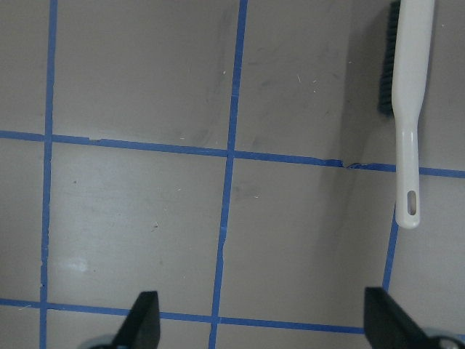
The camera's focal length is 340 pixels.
Tell me the end-effector-frame translation to the brush handle at 415,14. Measure in centimeters. -> Right: 19.4 cm, up: 21.8 cm, forward: 25.0 cm
